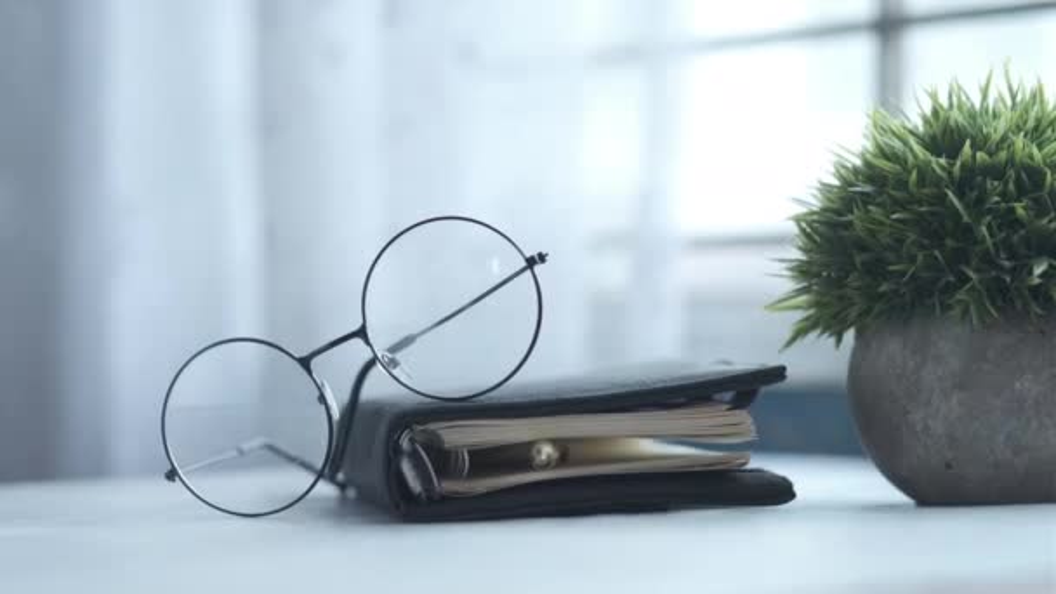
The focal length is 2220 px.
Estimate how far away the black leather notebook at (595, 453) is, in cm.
61.7
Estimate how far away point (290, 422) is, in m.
0.657
